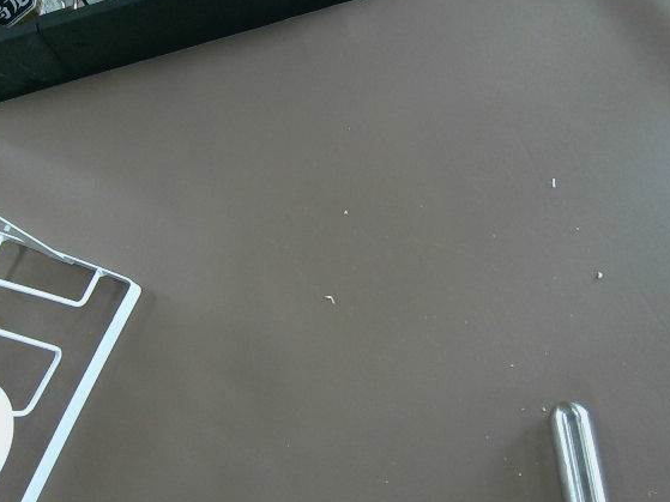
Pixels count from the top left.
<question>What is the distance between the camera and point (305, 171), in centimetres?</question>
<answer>40.2</answer>
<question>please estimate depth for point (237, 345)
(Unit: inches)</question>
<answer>14.3</answer>
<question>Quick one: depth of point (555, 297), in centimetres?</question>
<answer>35.8</answer>
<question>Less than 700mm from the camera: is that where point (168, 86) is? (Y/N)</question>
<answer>Y</answer>
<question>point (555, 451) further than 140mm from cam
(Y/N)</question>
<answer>Y</answer>
